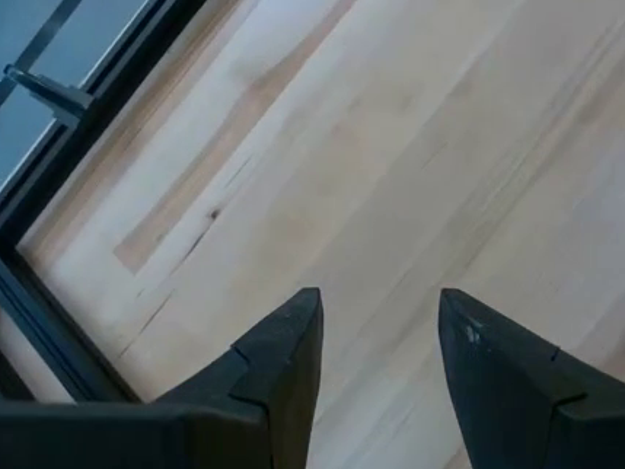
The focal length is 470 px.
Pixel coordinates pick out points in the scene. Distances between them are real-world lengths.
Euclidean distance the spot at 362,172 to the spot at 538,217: 100 millimeters
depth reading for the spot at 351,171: 278 millimeters
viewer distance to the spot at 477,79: 263 millimeters
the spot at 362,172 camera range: 276 millimeters
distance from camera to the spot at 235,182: 302 millimeters
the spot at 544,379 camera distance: 63 millimeters
